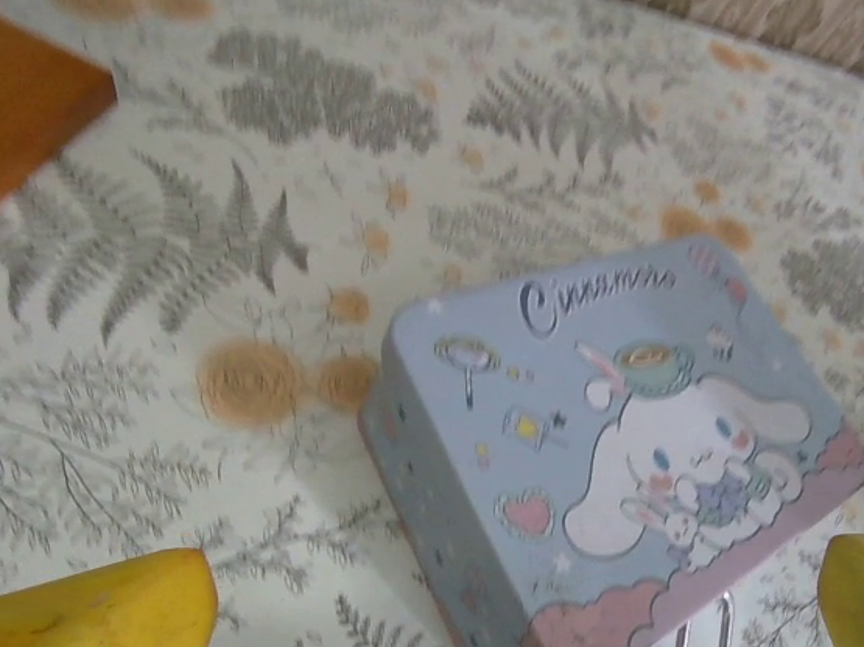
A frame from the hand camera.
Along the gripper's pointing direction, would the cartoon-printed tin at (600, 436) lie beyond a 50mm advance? Yes.
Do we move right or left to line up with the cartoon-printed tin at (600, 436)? That's right.
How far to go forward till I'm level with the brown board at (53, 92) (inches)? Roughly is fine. About 8in along the axis.
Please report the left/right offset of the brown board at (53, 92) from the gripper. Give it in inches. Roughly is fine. About 8in left.
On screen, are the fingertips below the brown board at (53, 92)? Yes.
